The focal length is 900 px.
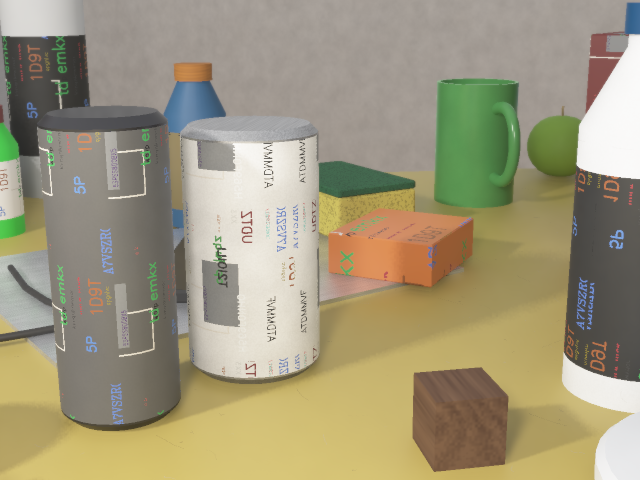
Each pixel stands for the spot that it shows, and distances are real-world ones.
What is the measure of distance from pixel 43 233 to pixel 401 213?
0.953 ft

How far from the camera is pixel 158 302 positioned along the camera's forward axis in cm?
37.8

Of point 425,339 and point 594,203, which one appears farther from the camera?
point 425,339

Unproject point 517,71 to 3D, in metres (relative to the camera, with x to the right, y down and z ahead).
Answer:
(0.705, -0.601, 3.202)

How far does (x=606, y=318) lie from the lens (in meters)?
0.40

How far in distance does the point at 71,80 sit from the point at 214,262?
48.6 cm

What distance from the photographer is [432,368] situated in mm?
450

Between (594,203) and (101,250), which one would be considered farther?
(594,203)

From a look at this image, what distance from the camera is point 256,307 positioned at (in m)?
0.42

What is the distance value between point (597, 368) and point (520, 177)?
0.56 metres

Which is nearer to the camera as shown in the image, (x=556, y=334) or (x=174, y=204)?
(x=556, y=334)

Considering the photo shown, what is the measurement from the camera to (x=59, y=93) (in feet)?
2.73

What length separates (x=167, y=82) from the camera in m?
4.19

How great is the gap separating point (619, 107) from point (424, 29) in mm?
3098

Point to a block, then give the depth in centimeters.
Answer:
[459,419], 34.6 centimeters

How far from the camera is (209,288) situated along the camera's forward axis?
421 mm

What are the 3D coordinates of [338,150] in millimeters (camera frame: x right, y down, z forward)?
(77, -371, 3718)

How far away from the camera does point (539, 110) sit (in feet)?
10.45

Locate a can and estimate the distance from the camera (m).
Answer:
(111,263), 0.362 m
